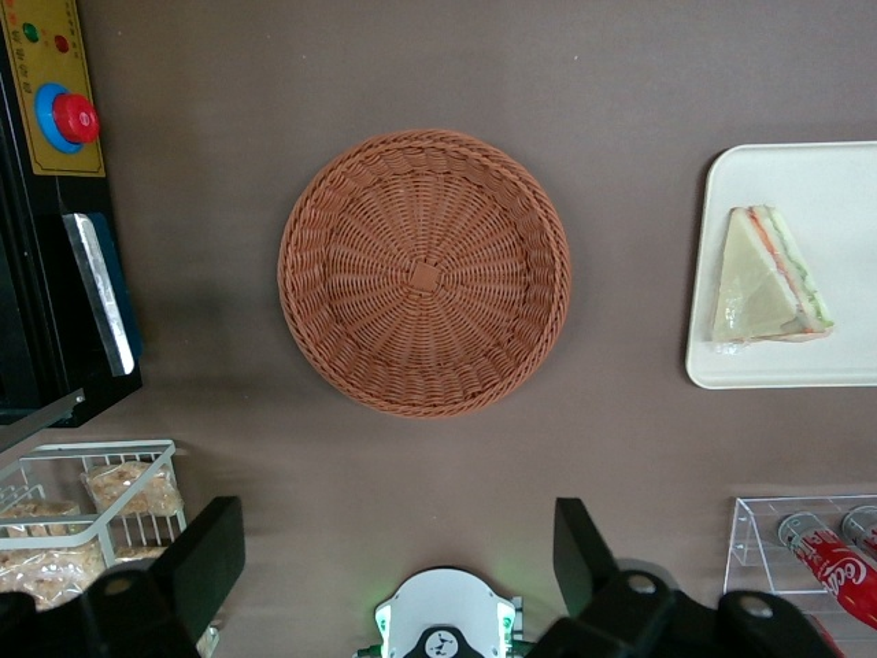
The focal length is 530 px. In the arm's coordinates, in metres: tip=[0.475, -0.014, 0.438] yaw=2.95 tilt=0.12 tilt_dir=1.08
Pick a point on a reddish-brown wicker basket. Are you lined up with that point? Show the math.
Reddish-brown wicker basket: pixel (425, 266)
Where the gripper would land: (441, 276)
Error right in the image ≈ -0.017 m
Error up in the image ≈ 0.011 m
Image right, in the arm's axes = (cos(yaw), sin(yaw)) = (cos(2.95), sin(2.95)) = (-0.982, 0.190)
Image up, in the arm's axes = (-sin(yaw), cos(yaw)) = (-0.190, -0.982)
Move = error right × image right + error up × image up = -0.017 × (-0.982, 0.190) + 0.011 × (-0.190, -0.982) = (0.015, -0.014) m
New position = tip + move = (0.475, -0.014) + (0.015, -0.014) = (0.490, -0.028) m
Distance to move = √(0.015² + (-0.014)²) = 0.021 m
Lined up (within 0.02 m)? 0.021 ≥ 0.02, so no
